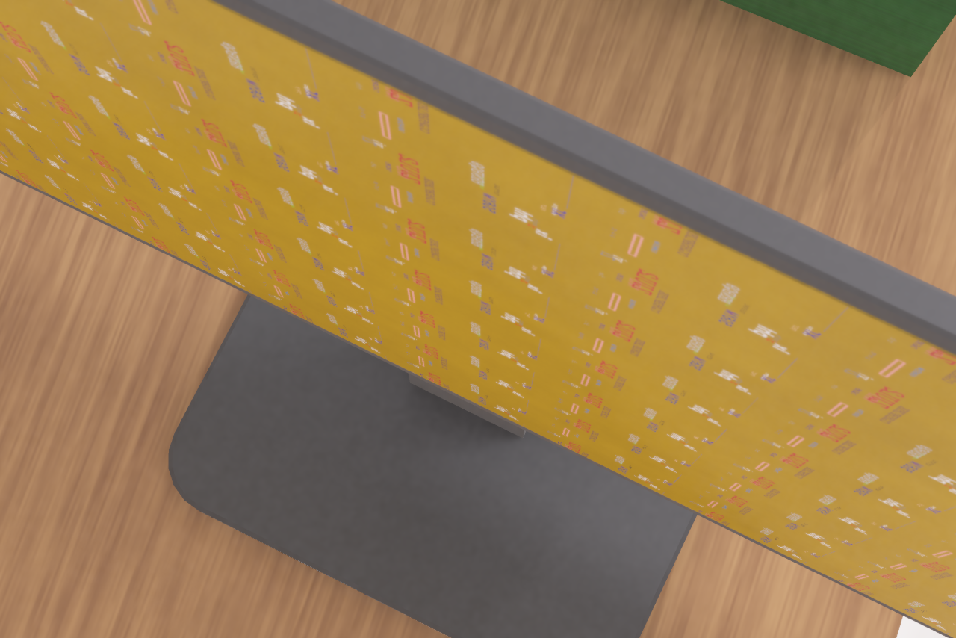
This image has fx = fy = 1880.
1. the camera and the surface at (460, 579) less than 10 inches apart?
no
2. the camera and the surface at (66, 19) less than 10 inches apart?
no
3. the camera and the surface at (512, 213) less than 10 inches apart?
no
4. the camera and the surface at (417, 563) less than 72 inches apart?
yes
5. the camera and the surface at (303, 429) less than 80 inches apart?
yes
